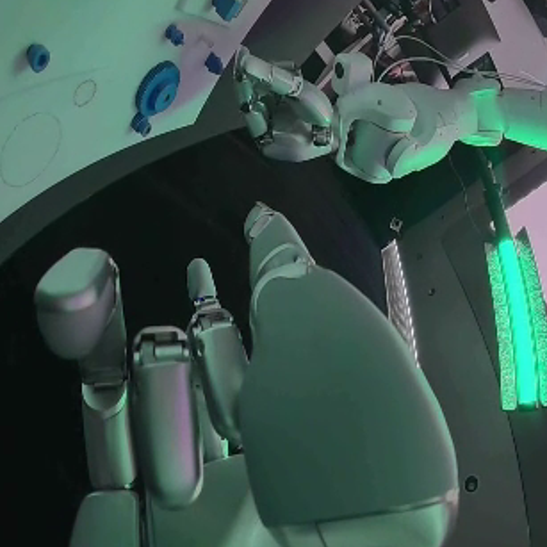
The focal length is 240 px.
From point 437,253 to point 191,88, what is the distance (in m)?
2.210

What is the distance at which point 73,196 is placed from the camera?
0.245m

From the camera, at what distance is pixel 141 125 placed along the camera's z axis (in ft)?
0.835

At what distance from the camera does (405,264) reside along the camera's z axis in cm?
215.6

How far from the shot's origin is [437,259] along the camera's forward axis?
5.975 feet

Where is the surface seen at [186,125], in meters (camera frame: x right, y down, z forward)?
(-0.160, -0.226, 0.408)

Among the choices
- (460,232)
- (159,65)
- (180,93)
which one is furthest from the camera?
(460,232)

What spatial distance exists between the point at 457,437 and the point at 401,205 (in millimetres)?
2116

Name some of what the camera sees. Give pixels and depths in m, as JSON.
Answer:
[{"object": "gear", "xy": [159, 82], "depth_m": 0.228}]

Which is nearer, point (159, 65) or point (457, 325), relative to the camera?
point (159, 65)

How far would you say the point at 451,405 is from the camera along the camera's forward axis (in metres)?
1.021

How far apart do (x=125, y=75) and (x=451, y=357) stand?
5.548 ft

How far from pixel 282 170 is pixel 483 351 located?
1.606m

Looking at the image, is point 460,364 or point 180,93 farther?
point 460,364

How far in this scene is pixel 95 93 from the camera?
0.169 m

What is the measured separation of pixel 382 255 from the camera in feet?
8.531

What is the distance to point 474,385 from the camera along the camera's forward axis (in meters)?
0.979

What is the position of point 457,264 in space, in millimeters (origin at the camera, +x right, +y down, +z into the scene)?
(1457, -98, 1598)
